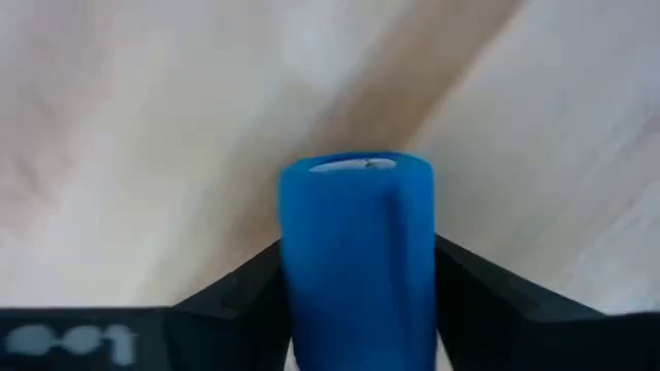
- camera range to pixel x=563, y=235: 0.11 m
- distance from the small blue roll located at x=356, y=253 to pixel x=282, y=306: 0.02 m
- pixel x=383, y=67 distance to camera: 0.11 m
